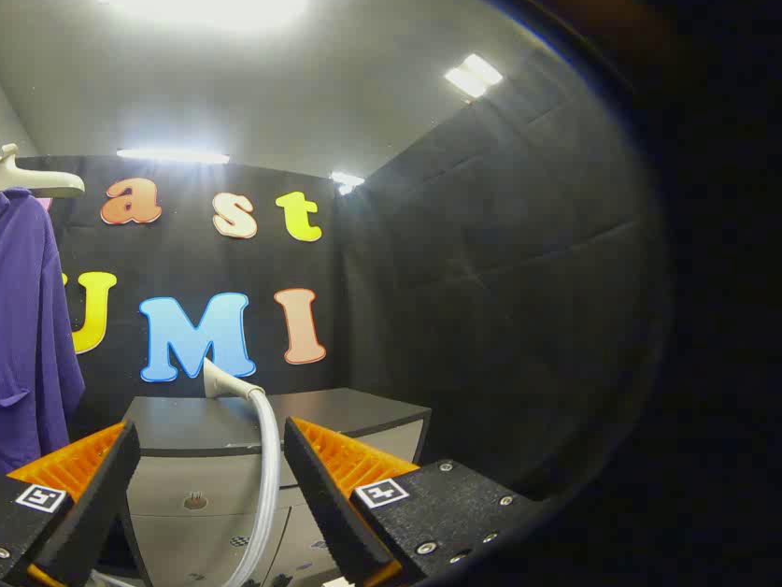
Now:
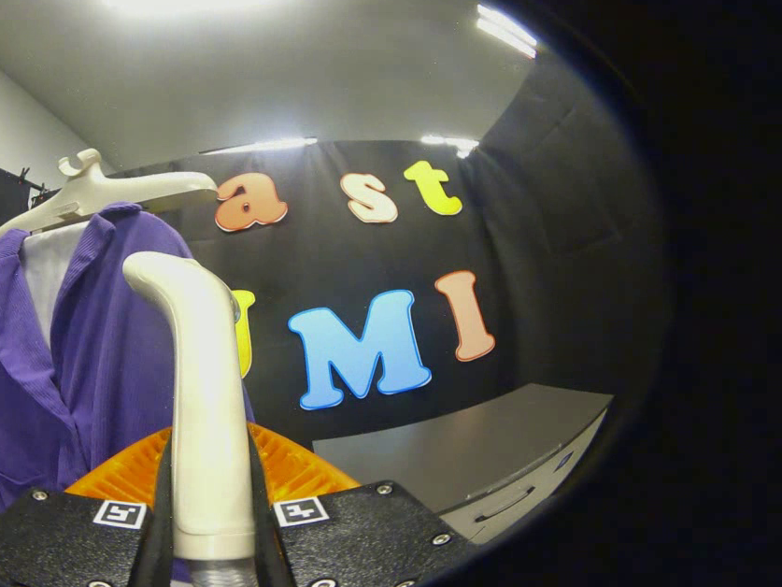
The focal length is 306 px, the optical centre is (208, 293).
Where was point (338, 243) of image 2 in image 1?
[196, 248]
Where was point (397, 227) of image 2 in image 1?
[252, 243]
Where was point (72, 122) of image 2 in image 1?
[19, 106]
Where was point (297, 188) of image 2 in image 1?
[175, 197]
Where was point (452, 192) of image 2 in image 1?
[316, 222]
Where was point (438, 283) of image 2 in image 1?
[278, 295]
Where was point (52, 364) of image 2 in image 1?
out of view
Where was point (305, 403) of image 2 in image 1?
[145, 375]
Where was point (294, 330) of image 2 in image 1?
[144, 312]
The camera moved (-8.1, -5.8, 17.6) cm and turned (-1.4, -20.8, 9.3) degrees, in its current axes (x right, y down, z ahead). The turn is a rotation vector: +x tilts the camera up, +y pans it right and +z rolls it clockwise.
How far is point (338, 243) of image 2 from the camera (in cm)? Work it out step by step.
In image 1: (196, 248)
Lens distortion: too large to triangulate
Estimated depth ≈ 82.4 cm
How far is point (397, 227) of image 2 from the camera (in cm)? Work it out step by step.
In image 1: (252, 243)
Lens distortion: too large to triangulate
Estimated depth ≈ 79.1 cm
